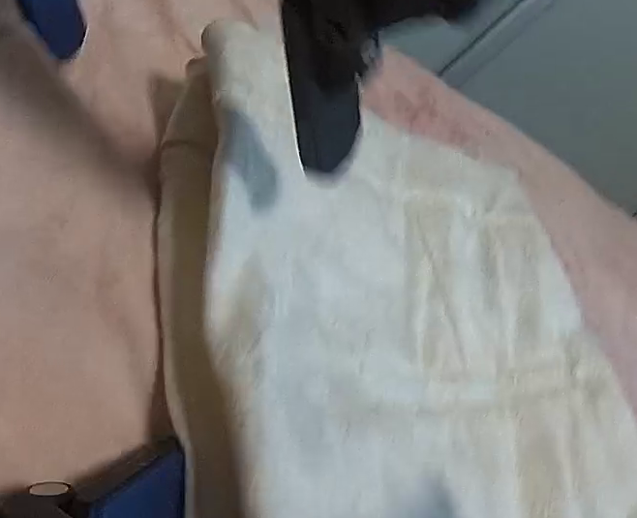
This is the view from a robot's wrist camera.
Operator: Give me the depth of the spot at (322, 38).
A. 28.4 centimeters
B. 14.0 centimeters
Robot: B
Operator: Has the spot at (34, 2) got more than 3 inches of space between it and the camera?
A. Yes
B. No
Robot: A
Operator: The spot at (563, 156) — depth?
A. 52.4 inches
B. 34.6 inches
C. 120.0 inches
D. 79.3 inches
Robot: A
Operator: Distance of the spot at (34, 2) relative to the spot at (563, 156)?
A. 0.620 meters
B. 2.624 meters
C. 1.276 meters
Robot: C
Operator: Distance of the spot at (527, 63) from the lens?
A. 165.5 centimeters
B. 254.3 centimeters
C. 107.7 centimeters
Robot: C
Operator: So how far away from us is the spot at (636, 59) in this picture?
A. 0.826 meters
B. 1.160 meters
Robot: B
